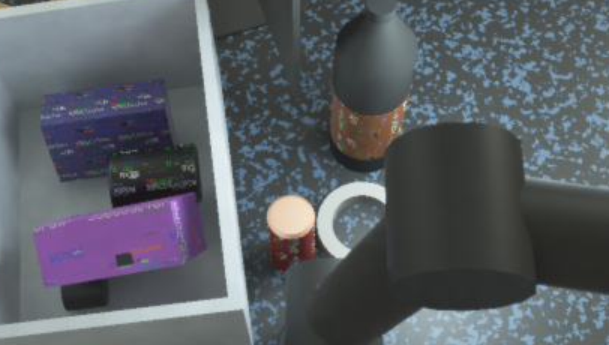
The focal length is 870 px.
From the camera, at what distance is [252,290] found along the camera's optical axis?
1.078 meters

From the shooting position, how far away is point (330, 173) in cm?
114.5

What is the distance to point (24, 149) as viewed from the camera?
1155mm

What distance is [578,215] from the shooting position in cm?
60.5

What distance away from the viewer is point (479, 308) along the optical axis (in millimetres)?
639

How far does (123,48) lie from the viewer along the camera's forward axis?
1.085 m

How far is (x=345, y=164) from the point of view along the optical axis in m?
1.138

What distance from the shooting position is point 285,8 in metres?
0.930

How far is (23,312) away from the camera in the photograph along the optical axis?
3.473 ft

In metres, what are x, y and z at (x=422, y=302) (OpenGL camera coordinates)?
(0.081, -0.091, -0.631)
